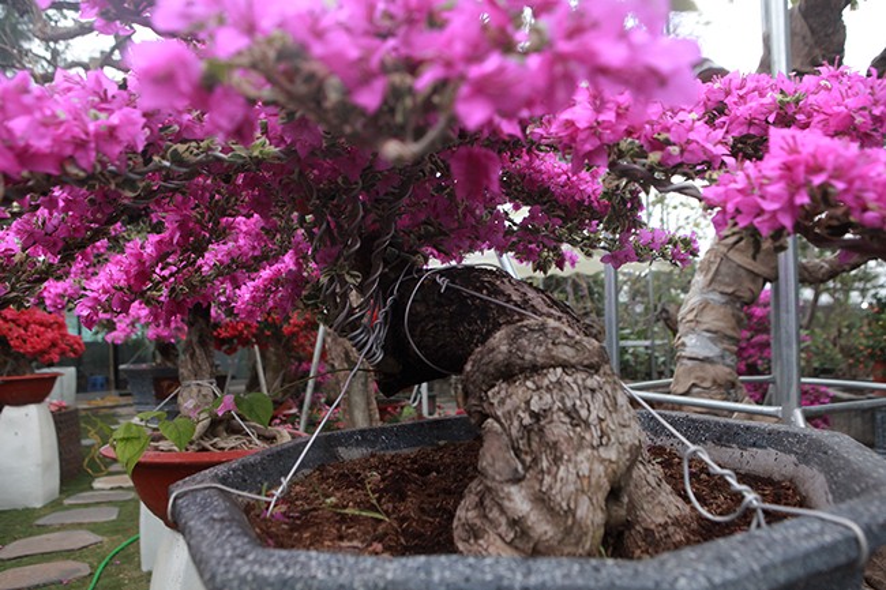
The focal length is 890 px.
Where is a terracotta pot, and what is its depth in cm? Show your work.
Position in the image: (169, 473)
Edges: (132, 484), (255, 450)
Size in the image = sqrt((255 - 132)^2 + (484 - 450)^2) = 128 px
True size ≈ 29.0 cm
Depth = focal length * true size / size in the image = 890 * 29.0 / 128 = 201.6 cm
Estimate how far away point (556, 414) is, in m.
1.378
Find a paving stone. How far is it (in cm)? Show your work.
Position in the image: (79, 515)
Edges: (34, 523), (119, 511)
Size in the image = sqrt((119 - 34)^2 + (523 - 511)^2) = 86 px
True size ≈ 37.0 cm
Depth = focal length * true size / size in the image = 890 * 37.0 / 86 = 382.9 cm
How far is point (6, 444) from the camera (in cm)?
393.8
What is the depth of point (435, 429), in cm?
193.7
